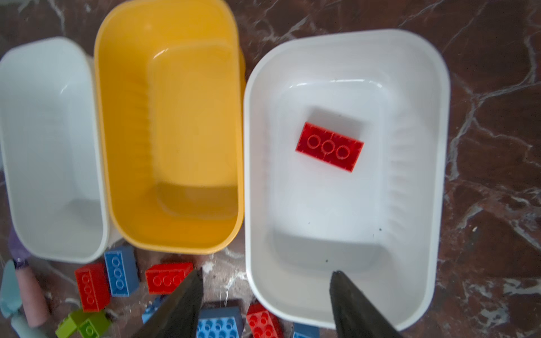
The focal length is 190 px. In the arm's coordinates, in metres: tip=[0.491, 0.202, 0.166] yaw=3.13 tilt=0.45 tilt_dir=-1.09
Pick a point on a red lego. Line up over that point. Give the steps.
Red lego: pixel (322, 143)
Going straight down, the gripper lands at: (288, 204)
Offset right in the image ≈ 0.038 m
Offset up in the image ≈ 0.068 m
Image right, in the arm's axes = (cos(yaw), sin(yaw)) = (cos(3.13), sin(3.13)) = (-1.000, 0.012)
Image up, in the arm's axes = (-sin(yaw), cos(yaw)) = (-0.012, -1.000)
Move = offset right × image right + offset up × image up = 0.038 × (-1.000, 0.012) + 0.068 × (-0.012, -1.000) = (-0.039, -0.068) m
Target = tip + move = (0.491, 0.202) + (-0.039, -0.068) = (0.452, 0.134) m
Length of the move = √((-0.039)² + (-0.068)²) = 0.078 m
Lined up before the move (within 0.02 m)? 0.078 ≥ 0.02, so no
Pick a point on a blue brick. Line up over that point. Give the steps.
Blue brick: pixel (121, 265)
Going straight down, the gripper lands at: (288, 204)
Offset right in the image ≈ -0.243 m
Offset up in the image ≈ -0.094 m
Image right, in the arm's axes = (cos(yaw), sin(yaw)) = (cos(3.13), sin(3.13)) = (-1.000, 0.012)
Image up, in the arm's axes = (-sin(yaw), cos(yaw)) = (-0.012, -1.000)
Move = offset right × image right + offset up × image up = -0.243 × (-1.000, 0.012) + (-0.094) × (-0.012, -1.000) = (0.244, 0.091) m
Target = tip + move = (0.491, 0.202) + (0.244, 0.091) = (0.735, 0.293) m
Length of the move = √(0.244² + 0.091²) = 0.260 m
Lined up before the move (within 0.02 m)? 0.260 ≥ 0.02, so no
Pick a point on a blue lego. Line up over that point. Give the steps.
Blue lego: pixel (220, 322)
Going straight down, the gripper lands at: (288, 204)
Offset right in the image ≈ -0.088 m
Offset up in the image ≈ -0.152 m
Image right, in the arm's axes = (cos(yaw), sin(yaw)) = (cos(3.13), sin(3.13)) = (-1.000, 0.012)
Image up, in the arm's axes = (-sin(yaw), cos(yaw)) = (-0.012, -1.000)
Move = offset right × image right + offset up × image up = -0.088 × (-1.000, 0.012) + (-0.152) × (-0.012, -1.000) = (0.090, 0.151) m
Target = tip + move = (0.491, 0.202) + (0.090, 0.151) = (0.581, 0.353) m
Length of the move = √(0.090² + 0.151²) = 0.176 m
Lined up before the move (within 0.02 m)? 0.176 ≥ 0.02, so no
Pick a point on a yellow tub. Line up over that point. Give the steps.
Yellow tub: pixel (170, 61)
Going straight down, the gripper lands at: (288, 204)
Offset right in the image ≈ -0.157 m
Offset up in the image ≈ 0.174 m
Image right, in the arm's axes = (cos(yaw), sin(yaw)) = (cos(3.13), sin(3.13)) = (-1.000, 0.012)
Image up, in the arm's axes = (-sin(yaw), cos(yaw)) = (-0.012, -1.000)
Move = offset right × image right + offset up × image up = -0.157 × (-1.000, 0.012) + 0.174 × (-0.012, -1.000) = (0.155, -0.176) m
Target = tip + move = (0.491, 0.202) + (0.155, -0.176) = (0.646, 0.026) m
Length of the move = √(0.155² + (-0.176)²) = 0.235 m
Lined up before the move (within 0.02 m)? 0.235 ≥ 0.02, so no
